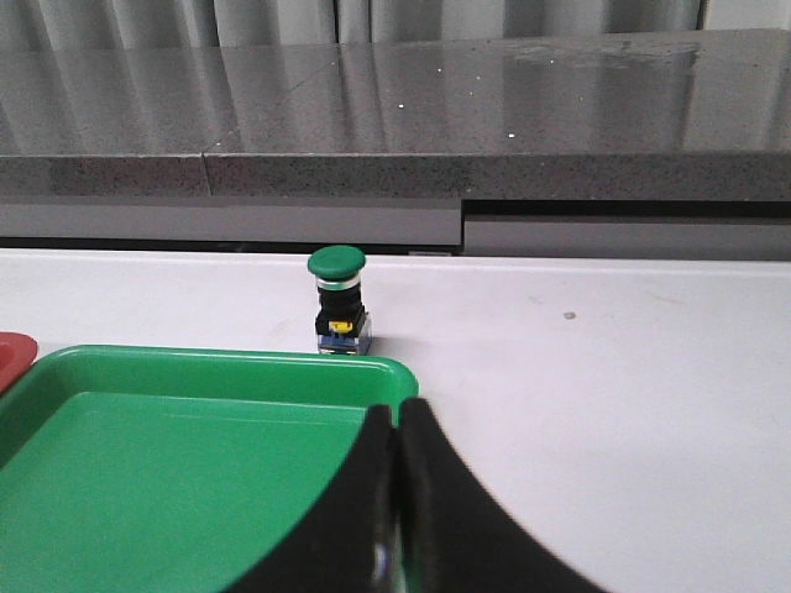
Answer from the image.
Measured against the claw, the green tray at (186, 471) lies left.
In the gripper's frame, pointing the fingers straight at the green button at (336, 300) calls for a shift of 4.1 centimeters to the left and 7.9 centimeters down.
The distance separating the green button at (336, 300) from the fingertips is 28.0 centimeters.
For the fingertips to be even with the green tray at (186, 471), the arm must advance 18.4 centimeters.
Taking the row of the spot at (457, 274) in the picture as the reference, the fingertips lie below it.
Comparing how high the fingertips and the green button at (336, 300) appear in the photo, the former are lower.
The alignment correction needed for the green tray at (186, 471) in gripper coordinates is 11.9 centimeters to the left and 14.8 centimeters down.
